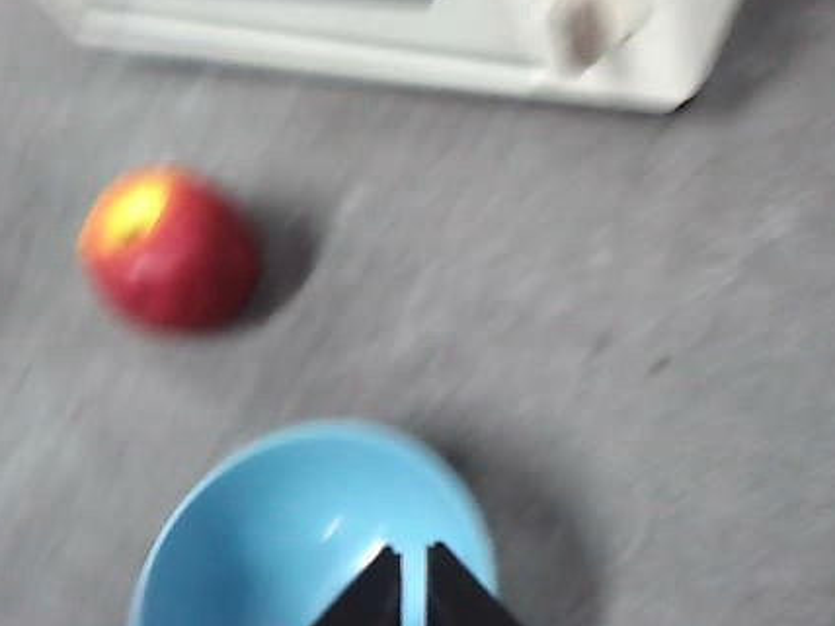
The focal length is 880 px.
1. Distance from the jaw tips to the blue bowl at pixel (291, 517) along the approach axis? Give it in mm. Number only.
174
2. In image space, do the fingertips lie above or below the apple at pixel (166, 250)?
Below.
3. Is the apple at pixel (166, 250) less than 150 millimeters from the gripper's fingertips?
No.
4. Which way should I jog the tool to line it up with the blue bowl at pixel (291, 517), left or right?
left
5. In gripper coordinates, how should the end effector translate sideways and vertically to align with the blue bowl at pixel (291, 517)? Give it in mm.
left 44 and down 98
